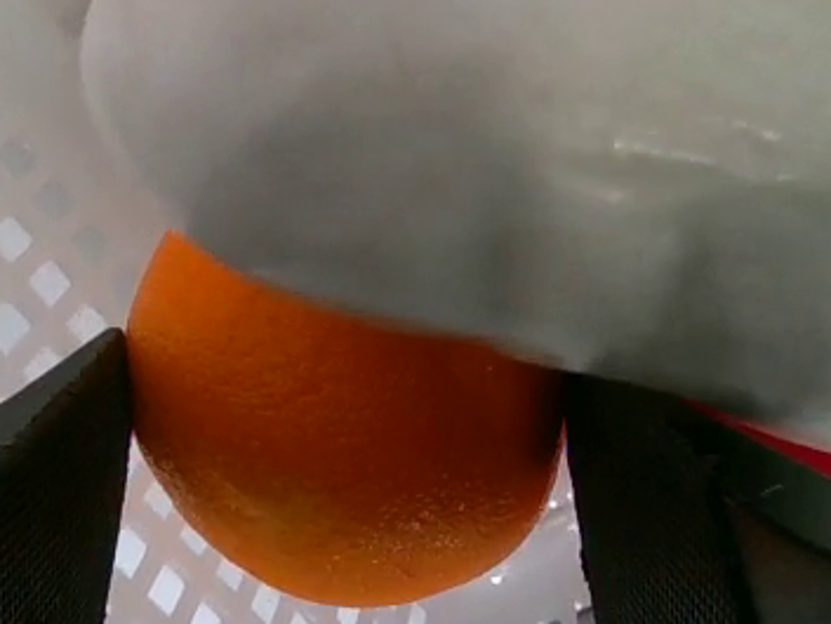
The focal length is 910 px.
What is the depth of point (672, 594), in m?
0.099
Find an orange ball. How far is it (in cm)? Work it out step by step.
Position in the image: (366, 462)
Endpoints: (132, 378), (535, 522)
Apparent span = sqrt((535 - 132)^2 + (522 - 378)^2) = 428 px
Real span ≈ 6.7 cm
Distance = focal length * real span / apparent span = 910 * 6.7 / 428 = 14.2 cm
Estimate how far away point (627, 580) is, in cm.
11.6
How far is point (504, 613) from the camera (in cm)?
22.9
